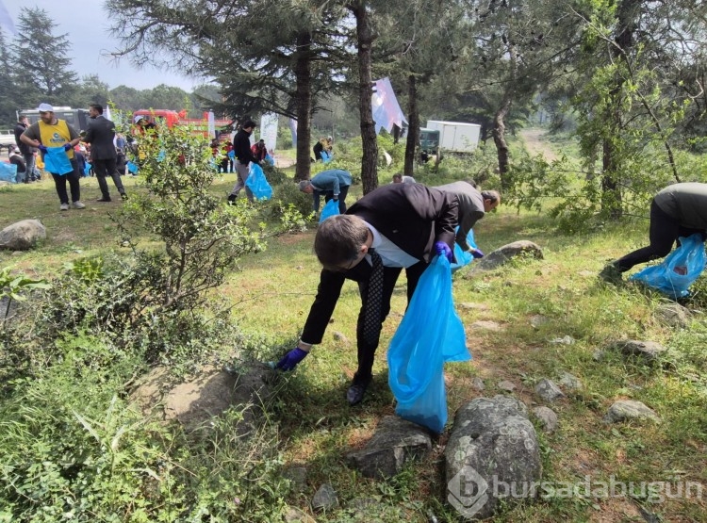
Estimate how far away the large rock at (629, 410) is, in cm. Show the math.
Edges: (605, 417), (659, 418)
Real span ≈ 28.5 cm
Apparent span = √((659 - 605)² + (418 - 417)²) = 54 px
Focal length ≈ 440 px
Depth = focal length · real span / apparent span = 440 · 28.5 / 54 = 232.2 cm
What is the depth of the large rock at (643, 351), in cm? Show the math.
Edges: (615, 346), (665, 350)
Real span ≈ 32.5 cm
Apparent span = √((665 - 615)² + (350 - 346)²) = 50 px
Depth = focal length · real span / apparent span = 440 · 32.5 / 50 = 286.0 cm
